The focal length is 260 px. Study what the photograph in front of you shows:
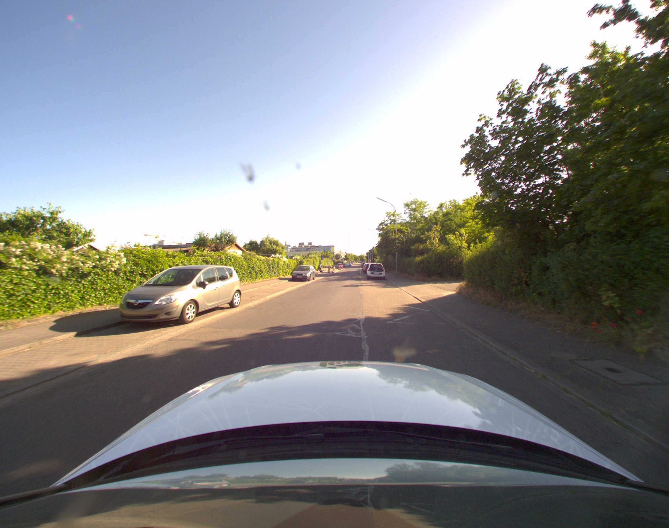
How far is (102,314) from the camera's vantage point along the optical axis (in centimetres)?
735

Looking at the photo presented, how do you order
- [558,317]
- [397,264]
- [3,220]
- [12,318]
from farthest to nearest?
[397,264] → [3,220] → [12,318] → [558,317]

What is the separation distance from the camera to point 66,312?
24.5 ft

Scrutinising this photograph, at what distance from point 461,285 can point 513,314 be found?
502 centimetres

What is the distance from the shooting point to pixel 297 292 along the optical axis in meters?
14.3

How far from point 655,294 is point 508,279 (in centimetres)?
373

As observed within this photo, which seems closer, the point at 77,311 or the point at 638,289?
the point at 638,289

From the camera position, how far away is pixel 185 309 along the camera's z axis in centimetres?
724

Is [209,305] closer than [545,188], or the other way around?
[545,188]

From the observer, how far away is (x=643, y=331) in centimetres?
412

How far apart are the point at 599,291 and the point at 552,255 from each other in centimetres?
148

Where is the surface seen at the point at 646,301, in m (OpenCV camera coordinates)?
(4.93, 0.58, 4.11)

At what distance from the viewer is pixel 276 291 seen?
14.7m

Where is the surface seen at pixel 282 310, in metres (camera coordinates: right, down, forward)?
(-1.65, 1.46, 8.37)

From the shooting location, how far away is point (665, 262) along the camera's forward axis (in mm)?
3759

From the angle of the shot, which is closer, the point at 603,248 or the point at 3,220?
the point at 603,248

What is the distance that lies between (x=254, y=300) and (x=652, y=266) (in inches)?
443

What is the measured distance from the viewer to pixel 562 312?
5.68m

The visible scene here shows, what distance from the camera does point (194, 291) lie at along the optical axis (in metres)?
7.58

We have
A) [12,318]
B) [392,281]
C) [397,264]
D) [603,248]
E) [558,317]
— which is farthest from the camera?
[397,264]

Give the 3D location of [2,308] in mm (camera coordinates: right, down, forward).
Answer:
(-8157, 1078, 6564)

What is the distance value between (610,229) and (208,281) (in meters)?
9.81

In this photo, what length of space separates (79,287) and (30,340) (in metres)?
3.89
